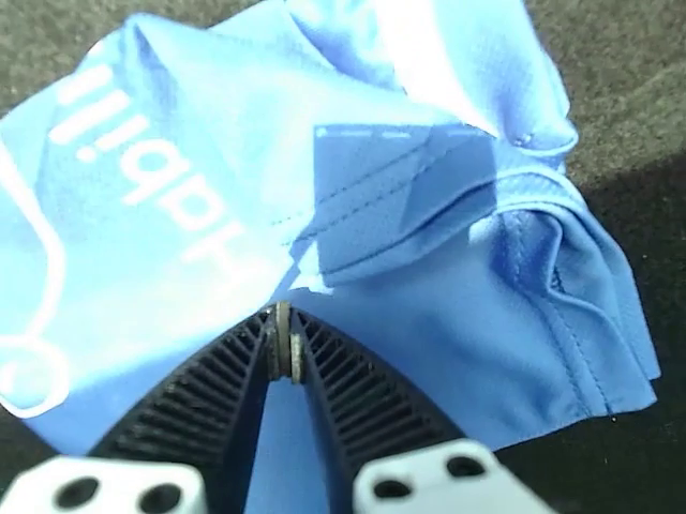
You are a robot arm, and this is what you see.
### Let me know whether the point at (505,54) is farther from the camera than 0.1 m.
yep

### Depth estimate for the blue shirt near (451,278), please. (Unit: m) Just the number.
0.145

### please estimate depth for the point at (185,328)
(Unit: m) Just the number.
0.154

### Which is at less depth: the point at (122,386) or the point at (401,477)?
point at (401,477)

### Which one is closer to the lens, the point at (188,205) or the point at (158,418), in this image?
point at (158,418)

